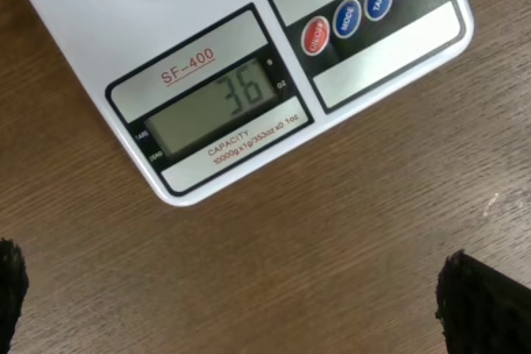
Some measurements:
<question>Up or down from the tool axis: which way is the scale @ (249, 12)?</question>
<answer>It's up.</answer>
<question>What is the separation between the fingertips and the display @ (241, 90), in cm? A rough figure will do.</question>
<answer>It's 10 cm.</answer>
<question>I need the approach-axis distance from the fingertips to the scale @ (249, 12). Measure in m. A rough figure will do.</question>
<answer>It's 0.10 m.</answer>
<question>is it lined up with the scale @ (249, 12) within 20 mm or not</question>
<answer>no</answer>
